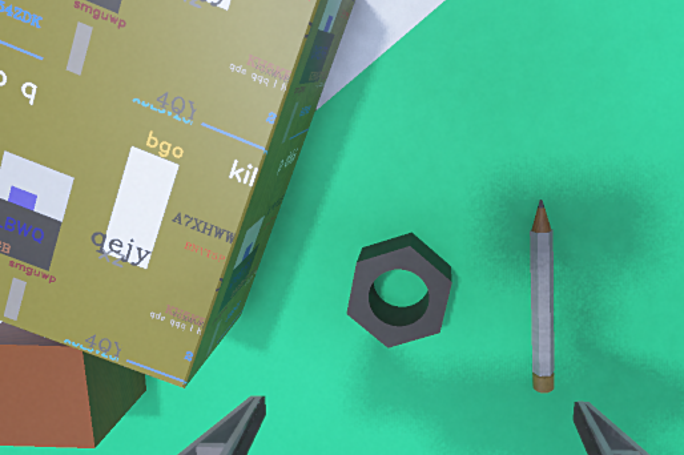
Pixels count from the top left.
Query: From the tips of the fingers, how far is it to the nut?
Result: 3.8 inches
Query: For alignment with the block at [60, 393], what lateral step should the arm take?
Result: left by 5.3 inches
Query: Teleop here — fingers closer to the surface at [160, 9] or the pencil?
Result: the pencil
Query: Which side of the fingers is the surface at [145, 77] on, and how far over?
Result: left by 3.2 inches
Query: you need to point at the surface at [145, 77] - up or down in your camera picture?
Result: up
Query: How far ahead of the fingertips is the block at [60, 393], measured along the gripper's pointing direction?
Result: 2.6 inches
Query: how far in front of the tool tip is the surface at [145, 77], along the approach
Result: 1.7 inches
